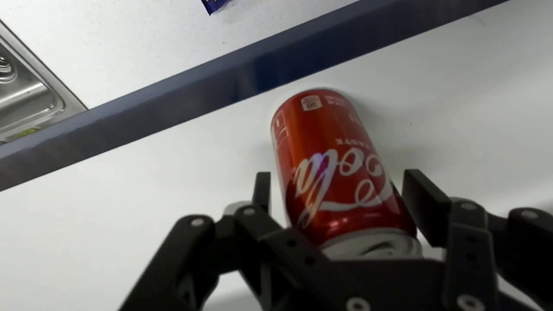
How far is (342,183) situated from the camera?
0.447 ft

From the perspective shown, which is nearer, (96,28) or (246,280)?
(246,280)

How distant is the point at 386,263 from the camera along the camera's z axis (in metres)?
0.10

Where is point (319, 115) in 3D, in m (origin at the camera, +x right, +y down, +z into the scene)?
(0.022, -0.022, 0.172)

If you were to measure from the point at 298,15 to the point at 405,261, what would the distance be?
2.631 feet

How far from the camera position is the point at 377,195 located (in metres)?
0.13

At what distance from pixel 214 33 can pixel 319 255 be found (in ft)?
2.67

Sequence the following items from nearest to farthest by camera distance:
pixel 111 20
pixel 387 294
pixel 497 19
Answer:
pixel 387 294 → pixel 497 19 → pixel 111 20

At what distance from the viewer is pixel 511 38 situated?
196 millimetres

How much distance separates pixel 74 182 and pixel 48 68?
31.26 inches

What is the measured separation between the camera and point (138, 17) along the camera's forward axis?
761 mm

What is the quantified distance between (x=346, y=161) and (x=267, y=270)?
0.07 metres

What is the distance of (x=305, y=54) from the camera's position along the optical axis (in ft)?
0.65

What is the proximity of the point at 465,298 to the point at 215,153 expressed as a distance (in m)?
0.17

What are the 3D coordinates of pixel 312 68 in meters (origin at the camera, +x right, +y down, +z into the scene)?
(0.022, -0.056, 0.203)

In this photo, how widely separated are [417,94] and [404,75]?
18 mm

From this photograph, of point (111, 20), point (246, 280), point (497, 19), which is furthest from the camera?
point (111, 20)

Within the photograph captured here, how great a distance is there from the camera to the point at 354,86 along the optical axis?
0.20 meters

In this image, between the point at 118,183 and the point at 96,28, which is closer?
the point at 118,183

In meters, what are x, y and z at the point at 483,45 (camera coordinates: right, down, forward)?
(0.128, -0.069, 0.198)

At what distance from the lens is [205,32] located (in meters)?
0.80

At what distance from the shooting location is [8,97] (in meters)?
0.89

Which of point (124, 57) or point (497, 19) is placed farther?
point (124, 57)
